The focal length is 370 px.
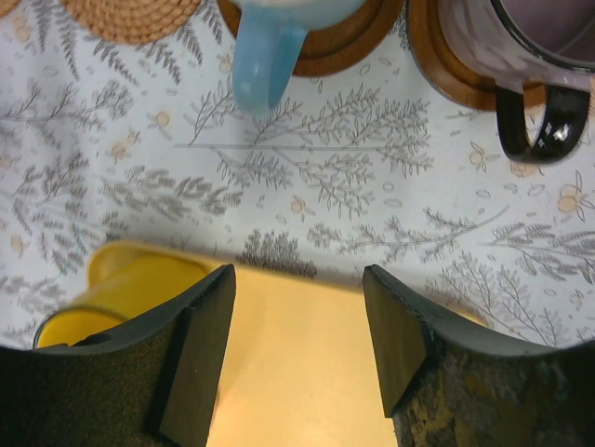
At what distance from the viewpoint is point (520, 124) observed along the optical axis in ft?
0.56

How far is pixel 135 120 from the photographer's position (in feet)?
0.81

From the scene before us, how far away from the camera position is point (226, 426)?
321mm

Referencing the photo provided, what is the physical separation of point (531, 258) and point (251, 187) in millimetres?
192

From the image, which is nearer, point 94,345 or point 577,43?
point 94,345

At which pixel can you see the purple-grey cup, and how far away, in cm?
(521, 38), 11.8 cm

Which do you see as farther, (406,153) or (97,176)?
(97,176)

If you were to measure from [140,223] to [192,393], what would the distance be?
205mm

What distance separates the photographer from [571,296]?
0.24 m

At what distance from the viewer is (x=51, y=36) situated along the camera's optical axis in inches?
9.27

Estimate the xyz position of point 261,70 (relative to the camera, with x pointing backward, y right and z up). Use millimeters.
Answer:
(-132, -14, 57)

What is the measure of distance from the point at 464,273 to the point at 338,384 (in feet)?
0.43

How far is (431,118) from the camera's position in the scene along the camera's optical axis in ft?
0.72

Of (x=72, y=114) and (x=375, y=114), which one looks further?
(x=72, y=114)

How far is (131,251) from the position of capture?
268 millimetres

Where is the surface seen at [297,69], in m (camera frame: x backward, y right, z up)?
(-0.211, -0.002, 0.092)

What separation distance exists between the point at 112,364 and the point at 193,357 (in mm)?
42

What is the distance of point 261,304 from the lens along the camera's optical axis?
276 mm
